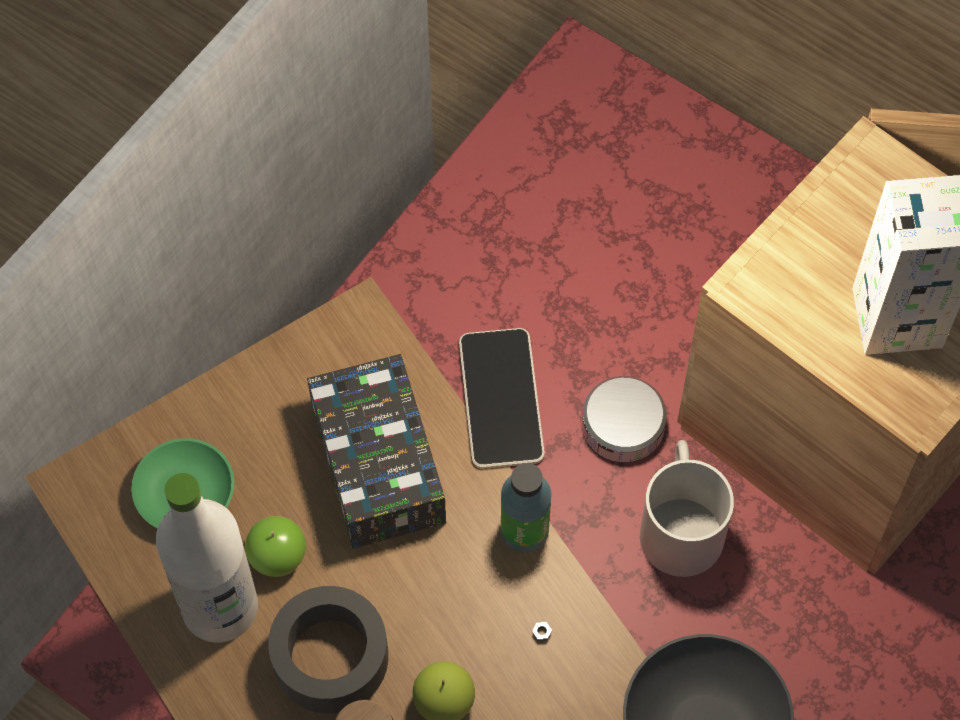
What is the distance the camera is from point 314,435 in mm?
2270

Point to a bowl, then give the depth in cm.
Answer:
(176,461), 225.1 cm

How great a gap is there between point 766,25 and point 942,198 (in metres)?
1.50

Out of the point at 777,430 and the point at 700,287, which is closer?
the point at 777,430

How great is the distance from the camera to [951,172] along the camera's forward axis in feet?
7.08

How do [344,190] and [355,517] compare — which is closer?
[355,517]

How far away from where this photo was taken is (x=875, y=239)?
1896 millimetres

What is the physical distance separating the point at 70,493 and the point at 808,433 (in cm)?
74.6

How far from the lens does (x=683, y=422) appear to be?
2.26 meters

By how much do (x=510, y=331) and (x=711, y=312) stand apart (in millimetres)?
338

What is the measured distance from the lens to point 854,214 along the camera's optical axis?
6.702 ft

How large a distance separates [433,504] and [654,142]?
0.51 metres

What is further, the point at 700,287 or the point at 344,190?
the point at 344,190

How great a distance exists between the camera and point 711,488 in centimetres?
218.5

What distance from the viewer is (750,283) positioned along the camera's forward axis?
201.2 centimetres

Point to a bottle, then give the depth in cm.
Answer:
(205, 563), 199.7 cm

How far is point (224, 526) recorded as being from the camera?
200.1cm

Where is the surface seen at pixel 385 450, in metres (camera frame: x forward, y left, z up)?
(2.187, 0.093, -0.089)

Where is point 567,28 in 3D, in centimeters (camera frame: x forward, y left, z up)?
(249.1, -9.8, 37.3)
